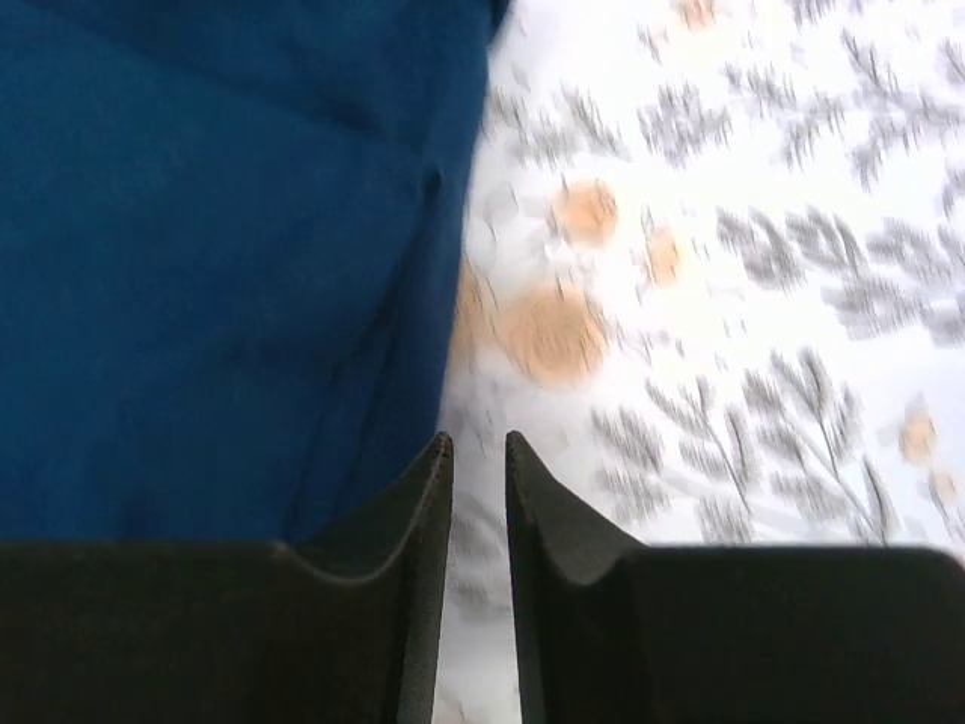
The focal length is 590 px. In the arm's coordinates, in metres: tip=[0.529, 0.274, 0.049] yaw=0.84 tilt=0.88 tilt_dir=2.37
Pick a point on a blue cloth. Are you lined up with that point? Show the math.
Blue cloth: pixel (232, 174)
Going straight down, the gripper lands at: (473, 433)
Offset right in the image: about -0.064 m
Offset up in the image: about 0.070 m
Image right, in the arm's axes = (cos(yaw), sin(yaw)) = (cos(0.84), sin(0.84)) = (0.667, 0.745)
Image up, in the arm's axes = (-sin(yaw), cos(yaw)) = (-0.745, 0.667)
Move = offset right * image right + offset up * image up = -0.064 * (0.667, 0.745) + 0.070 * (-0.745, 0.667) = (-0.095, -0.001) m
Target = tip + move = (0.529, 0.274) + (-0.095, -0.001) = (0.434, 0.273) m
Length of the move = sqrt((-0.095)^2 + (-0.001)^2) = 0.095 m
Lined up (within 0.02 m)? 0.095 >= 0.02, so no
